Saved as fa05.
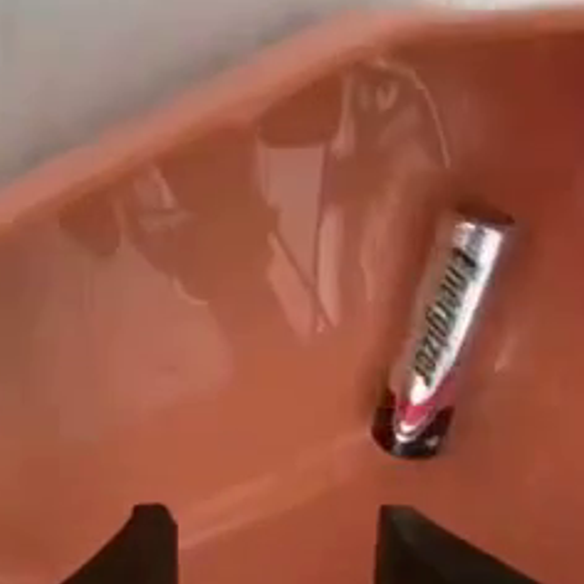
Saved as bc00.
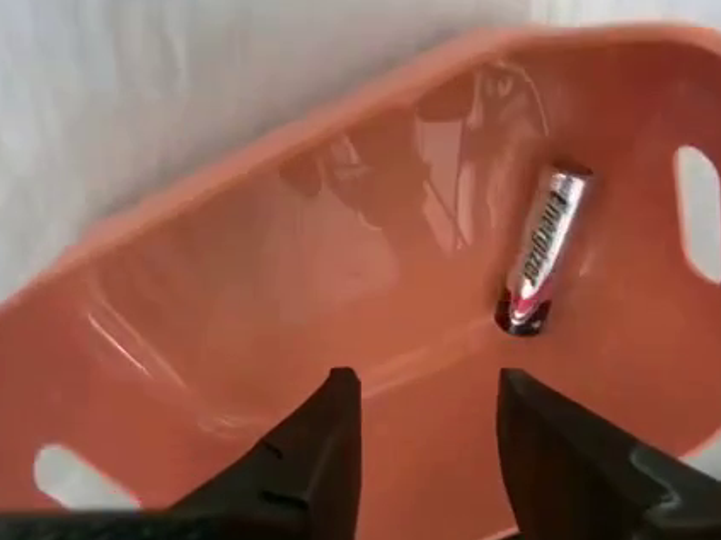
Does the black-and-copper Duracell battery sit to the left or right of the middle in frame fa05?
right
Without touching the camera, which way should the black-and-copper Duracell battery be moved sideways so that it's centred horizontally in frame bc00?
left
